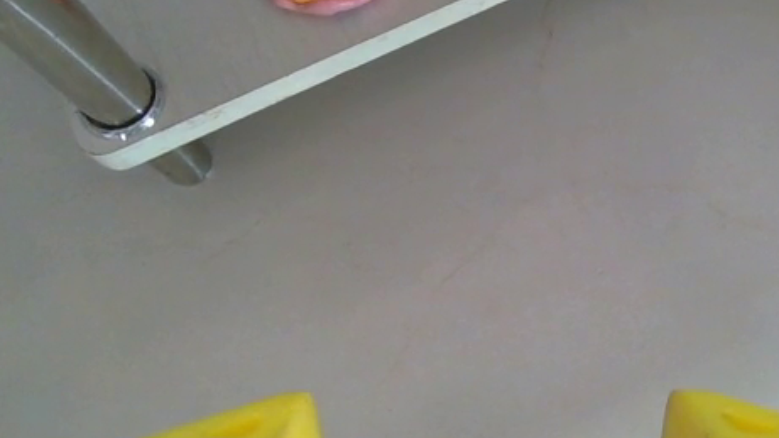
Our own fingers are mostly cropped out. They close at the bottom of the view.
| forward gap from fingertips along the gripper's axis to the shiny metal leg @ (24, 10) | 110 mm |
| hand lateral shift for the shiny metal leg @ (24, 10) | left by 126 mm |
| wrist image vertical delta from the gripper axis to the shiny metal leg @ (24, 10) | up by 36 mm |
